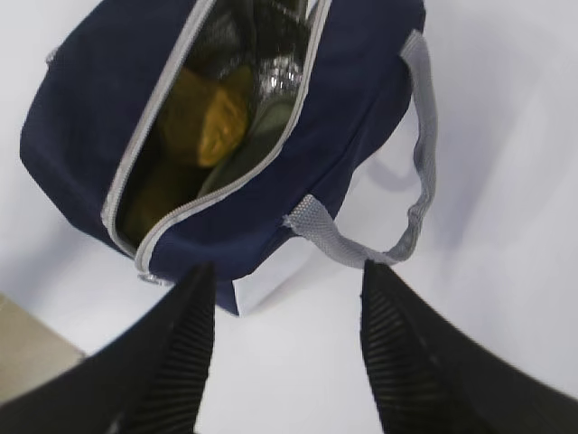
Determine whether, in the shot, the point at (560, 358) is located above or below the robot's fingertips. Below.
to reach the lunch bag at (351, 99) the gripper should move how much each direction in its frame Right 3.7 cm / up 2.4 cm / forward 13.7 cm.
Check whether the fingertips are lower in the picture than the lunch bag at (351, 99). Yes.
